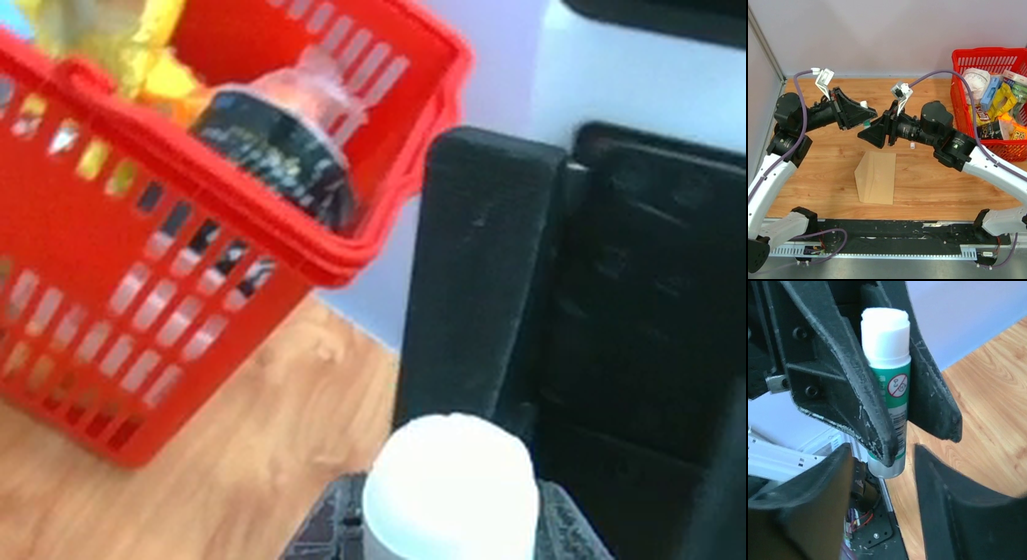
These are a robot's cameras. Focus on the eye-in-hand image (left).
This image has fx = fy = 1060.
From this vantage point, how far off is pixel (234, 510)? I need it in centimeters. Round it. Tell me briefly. Along the camera's viewing axis, pixel (234, 510) is 68 cm out.
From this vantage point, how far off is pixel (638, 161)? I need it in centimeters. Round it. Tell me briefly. Along the camera's viewing axis, pixel (638, 161) is 17 cm out.
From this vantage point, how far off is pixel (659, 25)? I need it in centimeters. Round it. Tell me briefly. Along the camera's viewing axis, pixel (659, 25) is 17 cm out.
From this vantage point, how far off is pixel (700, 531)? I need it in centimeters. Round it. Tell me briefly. Along the camera's viewing axis, pixel (700, 531) is 16 cm out.
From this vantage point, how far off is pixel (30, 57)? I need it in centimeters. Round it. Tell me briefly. Along the camera's viewing axis, pixel (30, 57) is 48 cm out.
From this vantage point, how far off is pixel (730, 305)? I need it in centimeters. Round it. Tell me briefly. Along the camera's viewing axis, pixel (730, 305) is 17 cm out.
